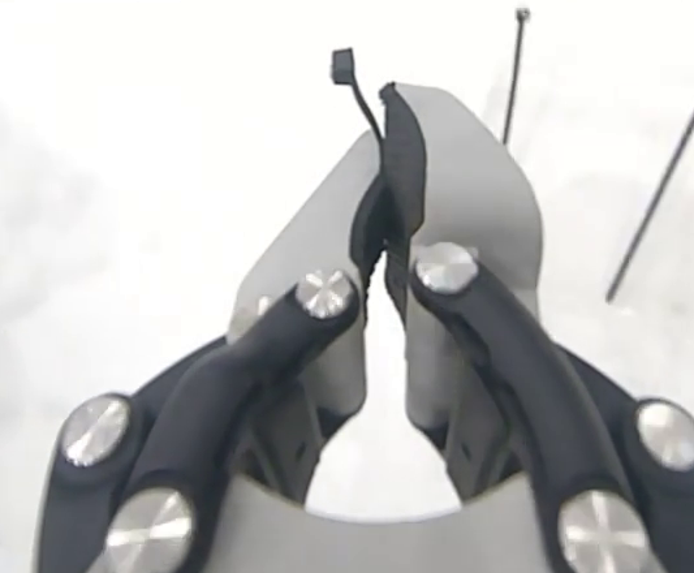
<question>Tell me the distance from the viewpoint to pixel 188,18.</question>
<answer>Approx. 323 millimetres.</answer>
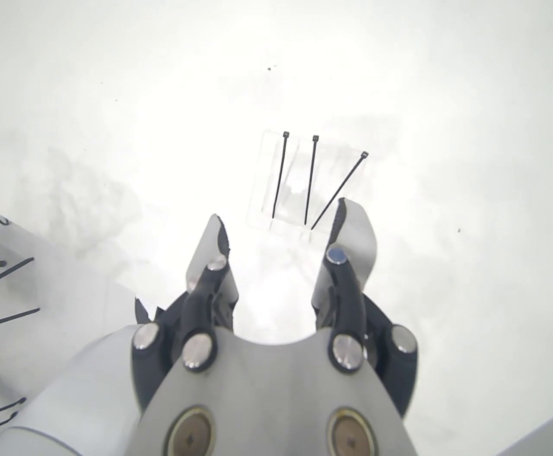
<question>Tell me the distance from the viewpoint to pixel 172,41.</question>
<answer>Approx. 204 millimetres.</answer>
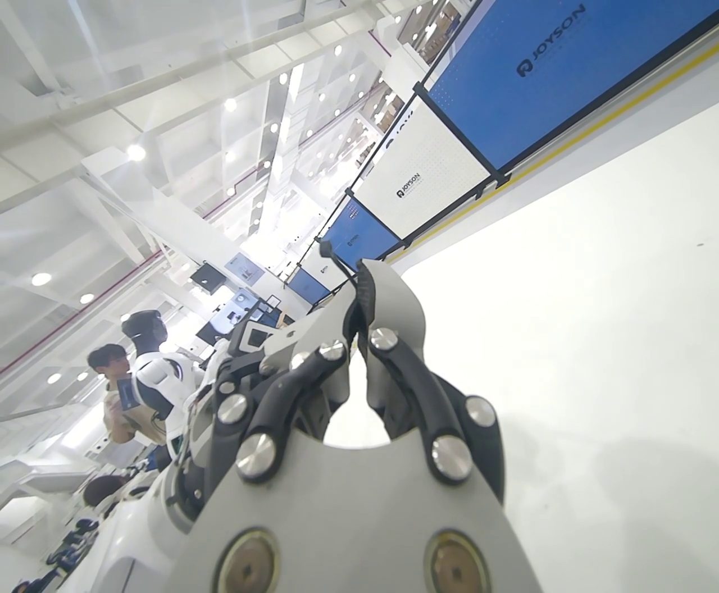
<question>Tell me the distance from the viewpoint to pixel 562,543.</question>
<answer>Approx. 158 millimetres.</answer>
